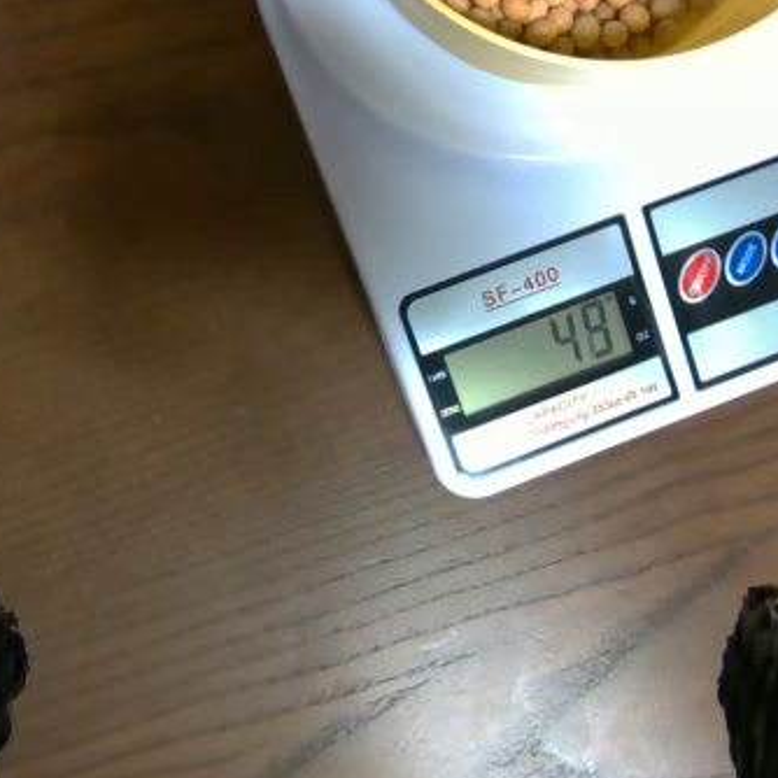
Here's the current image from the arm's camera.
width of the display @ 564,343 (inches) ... 0.7
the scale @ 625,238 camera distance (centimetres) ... 21.0
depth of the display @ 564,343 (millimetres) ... 213
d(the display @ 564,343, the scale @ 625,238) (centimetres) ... 3.3
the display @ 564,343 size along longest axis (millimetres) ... 51
